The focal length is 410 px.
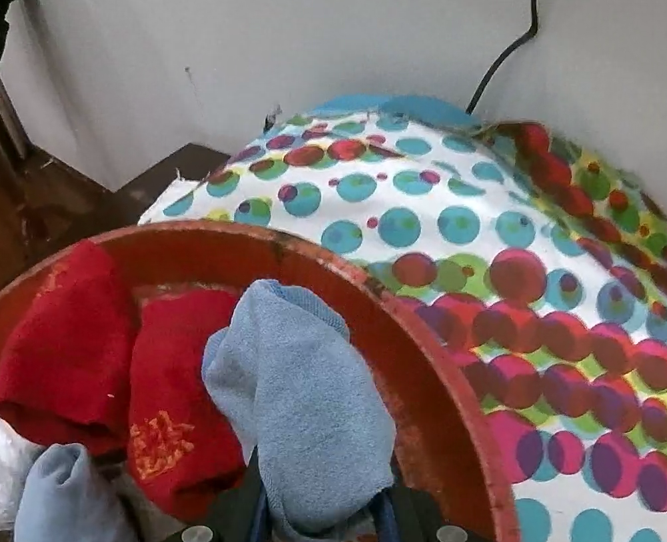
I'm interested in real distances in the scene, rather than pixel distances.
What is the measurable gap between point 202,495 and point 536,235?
0.22 meters

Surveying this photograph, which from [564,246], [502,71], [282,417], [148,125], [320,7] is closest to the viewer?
[282,417]

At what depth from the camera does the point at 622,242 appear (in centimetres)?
24.6

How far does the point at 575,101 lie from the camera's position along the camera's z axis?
25.6 centimetres

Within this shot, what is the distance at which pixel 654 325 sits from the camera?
0.18 metres

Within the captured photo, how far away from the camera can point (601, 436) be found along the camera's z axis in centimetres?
15.5

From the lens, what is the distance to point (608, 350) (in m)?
0.19

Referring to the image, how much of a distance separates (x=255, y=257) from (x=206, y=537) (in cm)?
15.0

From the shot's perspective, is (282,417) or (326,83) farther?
(326,83)

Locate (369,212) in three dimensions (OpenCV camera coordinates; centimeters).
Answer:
(2.1, -3.5, 24.5)

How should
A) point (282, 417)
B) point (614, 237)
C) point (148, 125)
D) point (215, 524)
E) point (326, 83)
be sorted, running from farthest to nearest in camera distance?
1. point (148, 125)
2. point (326, 83)
3. point (614, 237)
4. point (282, 417)
5. point (215, 524)

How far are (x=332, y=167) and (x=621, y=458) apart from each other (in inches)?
9.34

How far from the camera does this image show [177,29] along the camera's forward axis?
1.656ft

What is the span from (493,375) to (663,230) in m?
0.21

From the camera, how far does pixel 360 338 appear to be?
18.1cm

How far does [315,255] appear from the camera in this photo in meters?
0.18

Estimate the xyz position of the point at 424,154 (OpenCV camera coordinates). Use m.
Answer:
(0.061, -0.081, 0.268)

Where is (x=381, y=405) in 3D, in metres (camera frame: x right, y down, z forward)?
(0.012, 0.033, 0.097)

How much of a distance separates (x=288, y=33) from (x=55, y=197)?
1446mm

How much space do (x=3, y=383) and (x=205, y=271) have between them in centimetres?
12.3

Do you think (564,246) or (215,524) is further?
(564,246)

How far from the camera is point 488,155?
27.2 cm

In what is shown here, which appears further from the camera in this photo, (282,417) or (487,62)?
(487,62)
